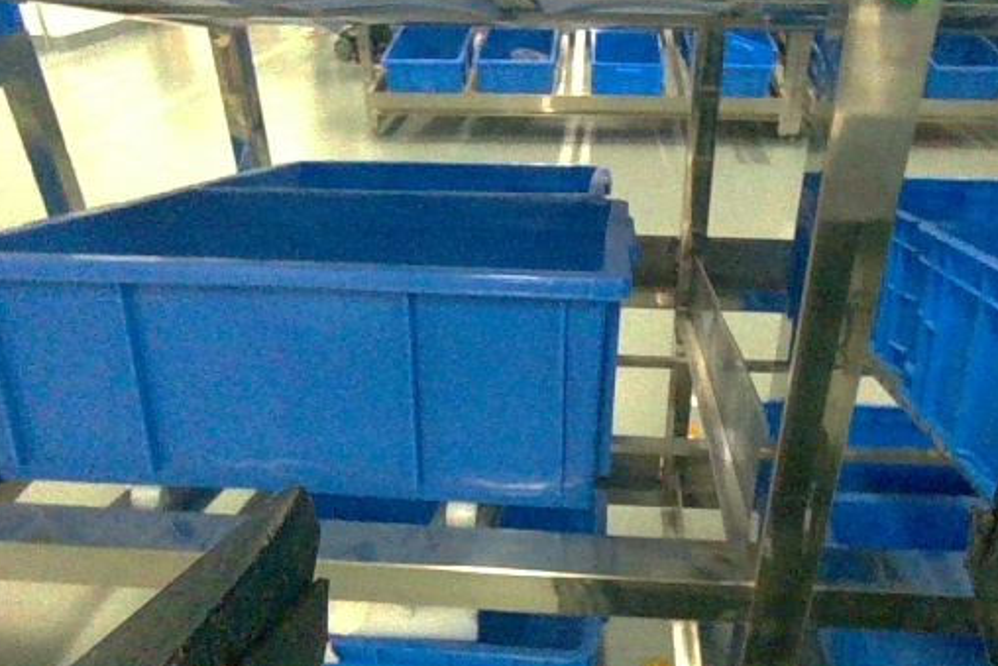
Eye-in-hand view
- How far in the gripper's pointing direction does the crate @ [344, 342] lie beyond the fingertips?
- 14.4 in forward.
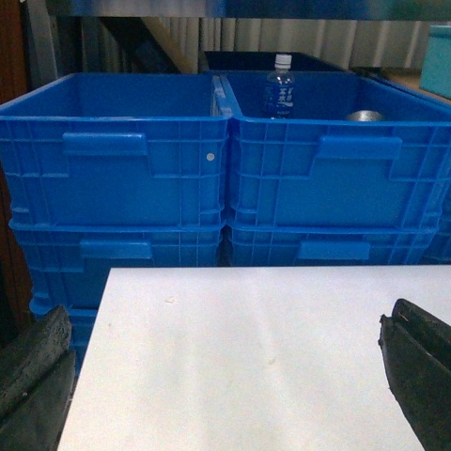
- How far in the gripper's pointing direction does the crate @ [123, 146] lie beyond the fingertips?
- 14.9 in forward.
